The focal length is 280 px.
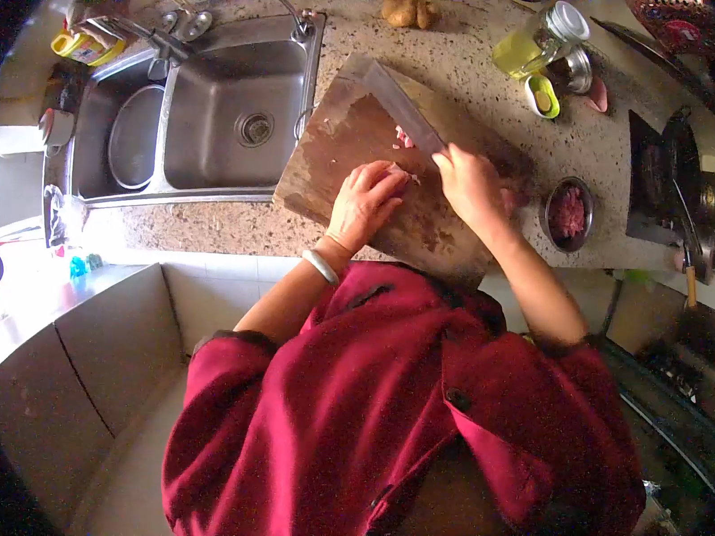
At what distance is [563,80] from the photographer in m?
0.36

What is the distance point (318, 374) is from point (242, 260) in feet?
3.68

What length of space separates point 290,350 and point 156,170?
1.610 feet

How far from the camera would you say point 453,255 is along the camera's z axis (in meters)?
0.45

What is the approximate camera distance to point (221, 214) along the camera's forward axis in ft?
1.48

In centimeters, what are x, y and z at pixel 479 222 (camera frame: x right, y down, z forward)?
(13.5, -4.9, 28.2)

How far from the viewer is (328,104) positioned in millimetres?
371

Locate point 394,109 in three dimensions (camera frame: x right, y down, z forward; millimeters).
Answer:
(55, -247, 376)

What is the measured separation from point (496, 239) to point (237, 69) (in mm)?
714

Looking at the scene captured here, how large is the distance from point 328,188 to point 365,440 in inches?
13.96

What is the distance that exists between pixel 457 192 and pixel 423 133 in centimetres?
16.0

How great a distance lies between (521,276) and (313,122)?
365 millimetres

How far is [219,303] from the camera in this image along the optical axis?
127.5 cm

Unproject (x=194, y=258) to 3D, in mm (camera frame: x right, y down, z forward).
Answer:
(-784, -38, 1152)

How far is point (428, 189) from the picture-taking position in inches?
16.57

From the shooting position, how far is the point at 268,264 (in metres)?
1.22

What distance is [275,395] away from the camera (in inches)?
7.39

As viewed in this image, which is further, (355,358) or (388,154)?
(388,154)

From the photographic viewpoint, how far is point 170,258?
3.699 feet
